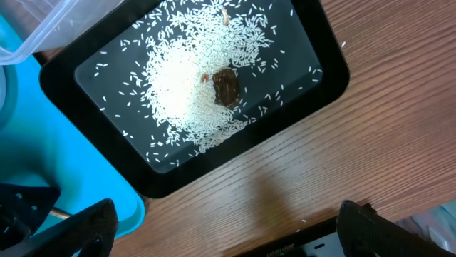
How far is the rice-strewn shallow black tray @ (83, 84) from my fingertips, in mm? 251 millimeters.
